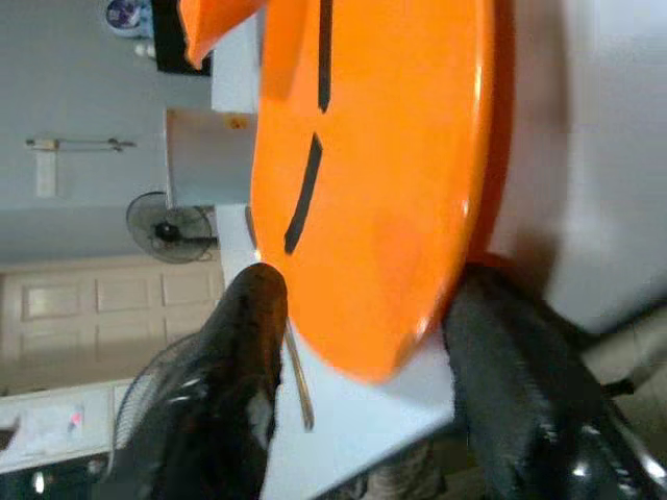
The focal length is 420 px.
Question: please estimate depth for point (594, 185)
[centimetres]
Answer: 7.4 centimetres

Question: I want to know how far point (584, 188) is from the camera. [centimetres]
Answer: 7.6 centimetres

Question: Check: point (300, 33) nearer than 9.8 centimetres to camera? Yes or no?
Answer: no

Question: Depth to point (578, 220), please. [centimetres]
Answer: 7.7 centimetres

